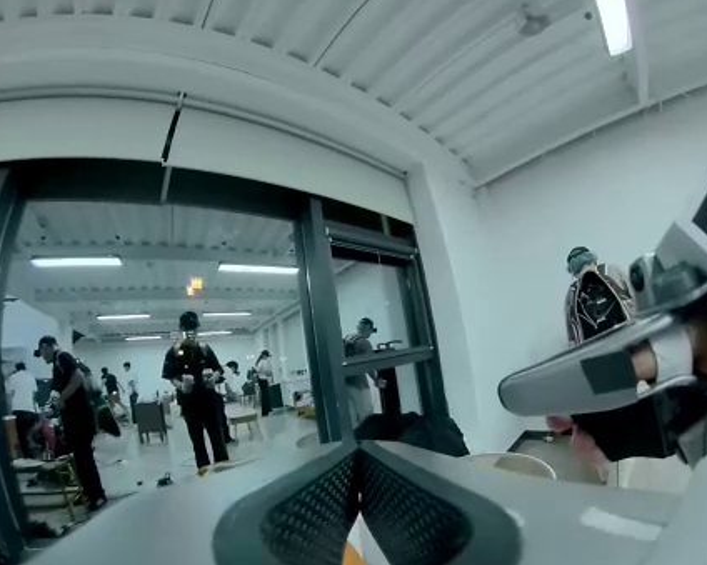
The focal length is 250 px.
**Question:** How far is pixel (532,329) from me, looking through this camera?
**Answer:** ~2.15 meters

**Question:** How far into the scene is pixel (419,127), counting from the camera?
**Answer:** ~2.09 meters

**Question:** Now find how far pixel (197,305) is from pixel (379,207).
**Answer:** ~4.51 meters

**Question:** Let me know the depth of pixel (426,155).
**Answer:** ~2.13 meters

**Question:** Which is nearest the camera out of pixel (197,305) and pixel (472,202)?
**Answer:** pixel (472,202)

**Question:** In this picture, how far from the camera is pixel (379,207)?
**Answer:** ~1.81 meters

**Question:** Using depth, how far is pixel (532,329) from pixel (184,289)?
**Answer:** ~5.60 meters

